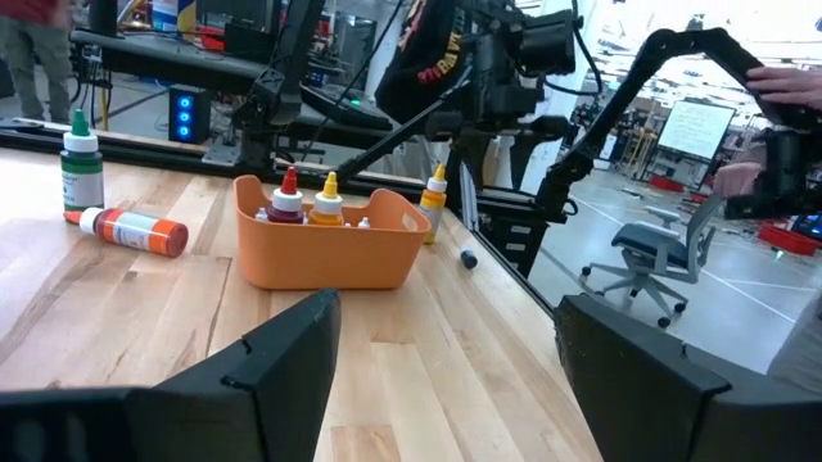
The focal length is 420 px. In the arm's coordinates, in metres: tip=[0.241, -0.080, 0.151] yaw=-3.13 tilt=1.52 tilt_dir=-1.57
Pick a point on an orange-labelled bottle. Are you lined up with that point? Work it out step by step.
Orange-labelled bottle: pixel (132, 230)
Going straight down, the gripper lands: below the image
Offset right in the image ≈ -0.273 m
Offset up in the image ≈ 0.299 m
Image right, in the arm's axes = (cos(yaw), sin(yaw)) = (cos(-3.13), sin(-3.13)) = (-1.000, -0.012)
Image up, in the arm's axes = (-sin(yaw), cos(yaw)) = (0.012, -1.000)
Move = offset right * image right + offset up * image up = -0.273 * (-1.000, -0.012) + 0.299 * (0.012, -1.000) = (0.277, -0.296) m
New position = tip + move = (0.241, -0.080) + (0.277, -0.296) = (0.518, -0.376) m
Length of the move = sqrt(0.277^2 + (-0.296)^2) = 0.405 m
Lined up (within 0.02 m)? 0.405 >= 0.02, so no
